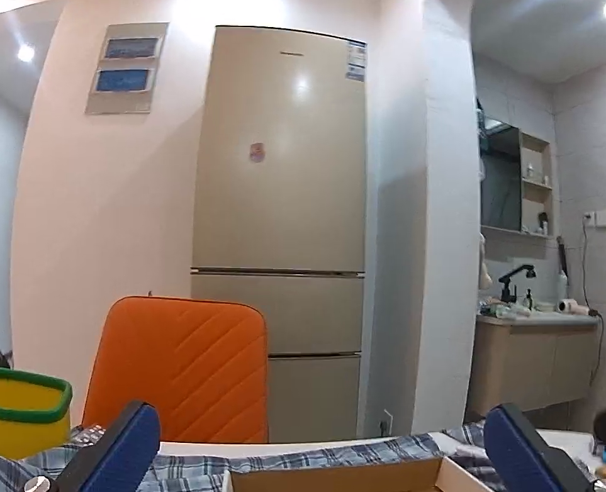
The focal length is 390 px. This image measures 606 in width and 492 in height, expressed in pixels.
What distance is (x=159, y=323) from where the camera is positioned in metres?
0.69

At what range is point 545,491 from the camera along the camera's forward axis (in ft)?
0.20

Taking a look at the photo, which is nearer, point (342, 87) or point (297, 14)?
point (342, 87)

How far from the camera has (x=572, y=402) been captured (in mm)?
1657

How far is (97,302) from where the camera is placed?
1.48 meters

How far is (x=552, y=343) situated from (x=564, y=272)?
2.392 ft

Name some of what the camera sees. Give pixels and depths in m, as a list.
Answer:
- tall beige fridge (280,225): 1.132 m

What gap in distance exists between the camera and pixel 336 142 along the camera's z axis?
118.6cm

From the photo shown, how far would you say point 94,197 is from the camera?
1.50 meters

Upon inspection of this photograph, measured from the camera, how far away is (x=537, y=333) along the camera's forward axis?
1.37m

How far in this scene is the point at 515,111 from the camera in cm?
197.3

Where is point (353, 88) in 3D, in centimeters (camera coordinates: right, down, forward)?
(16.2, -53.0, 121.1)

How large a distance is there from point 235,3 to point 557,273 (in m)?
2.32

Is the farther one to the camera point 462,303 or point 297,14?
point 297,14

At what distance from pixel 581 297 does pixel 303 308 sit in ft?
5.52

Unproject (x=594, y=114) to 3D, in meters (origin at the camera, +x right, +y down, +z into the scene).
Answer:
(1.685, -0.843, 1.702)

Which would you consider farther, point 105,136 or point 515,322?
point 105,136

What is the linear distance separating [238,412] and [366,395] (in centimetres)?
123.2
